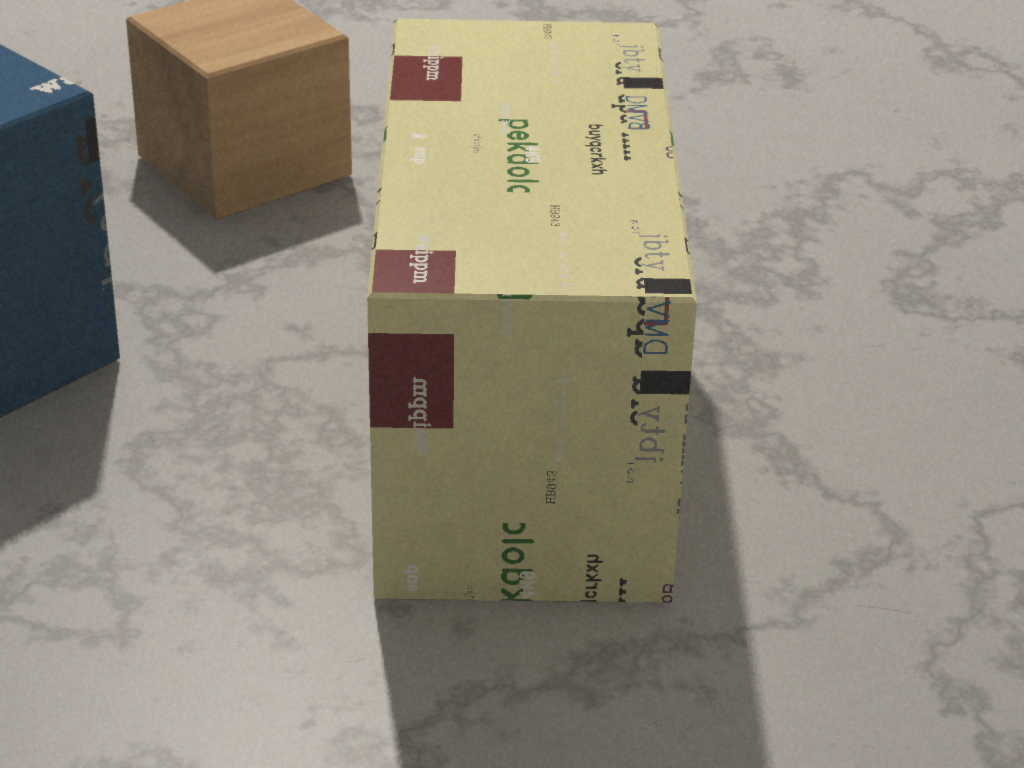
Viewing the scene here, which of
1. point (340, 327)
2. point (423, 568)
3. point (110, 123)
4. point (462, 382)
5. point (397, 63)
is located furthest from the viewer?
point (110, 123)

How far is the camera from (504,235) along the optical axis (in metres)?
0.40

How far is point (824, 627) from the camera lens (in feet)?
1.39

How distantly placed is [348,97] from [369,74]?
67 millimetres

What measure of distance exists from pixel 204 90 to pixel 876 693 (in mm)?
232

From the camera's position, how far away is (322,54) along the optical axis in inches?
21.44

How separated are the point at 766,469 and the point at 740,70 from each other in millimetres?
197

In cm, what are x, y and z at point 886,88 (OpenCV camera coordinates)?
(11.0, -8.7, 62.1)

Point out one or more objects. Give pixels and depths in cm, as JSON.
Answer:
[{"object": "block", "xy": [240, 100], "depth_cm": 53.6}]

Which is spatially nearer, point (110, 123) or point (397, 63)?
point (397, 63)

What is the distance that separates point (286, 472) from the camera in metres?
0.46

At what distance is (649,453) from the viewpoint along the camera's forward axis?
16.00 inches

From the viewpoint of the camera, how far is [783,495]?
45.9cm

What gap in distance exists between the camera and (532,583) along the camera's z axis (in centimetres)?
42.5

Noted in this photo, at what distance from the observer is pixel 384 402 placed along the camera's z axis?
0.40 metres

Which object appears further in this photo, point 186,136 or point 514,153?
point 186,136

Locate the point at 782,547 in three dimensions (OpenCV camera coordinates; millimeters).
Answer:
(57, 34, 444)

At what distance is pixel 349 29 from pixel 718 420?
0.22 metres
